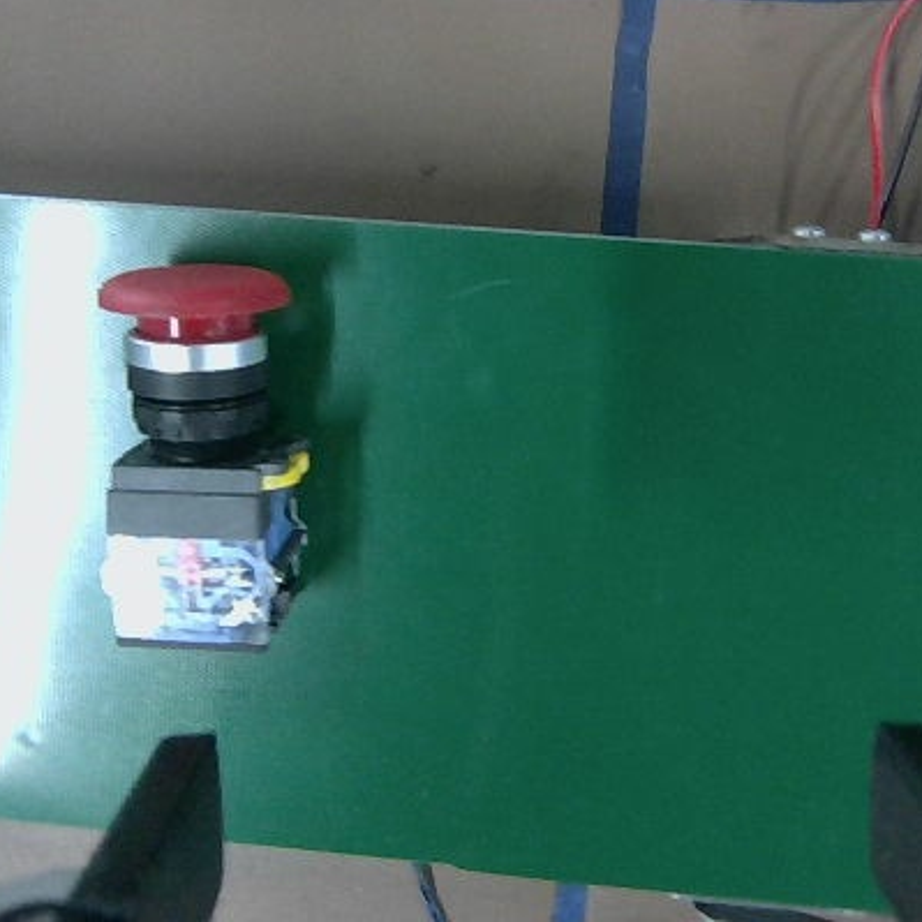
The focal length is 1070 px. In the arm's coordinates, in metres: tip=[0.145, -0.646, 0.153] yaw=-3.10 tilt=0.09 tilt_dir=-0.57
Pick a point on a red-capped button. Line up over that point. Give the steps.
Red-capped button: pixel (190, 303)
Where the gripper would land: (542, 605)
Error right in the picture ≈ -0.071 m
Error up in the picture ≈ 0.071 m
Picture right, in the arm's axes = (cos(yaw), sin(yaw)) = (cos(-3.10), sin(-3.10)) = (-0.999, -0.042)
Picture up, in the arm's axes = (-sin(yaw), cos(yaw)) = (0.042, -0.999)
Move = error right * picture right + error up * picture up = -0.071 * (-0.999, -0.042) + 0.071 * (0.042, -0.999) = (0.074, -0.068) m
Target = tip + move = (0.145, -0.646) + (0.074, -0.068) = (0.219, -0.714) m
Length of the move = sqrt(0.074^2 + (-0.068)^2) = 0.100 m
Lined up before the move (within 0.02 m)? 0.100 >= 0.02, so no
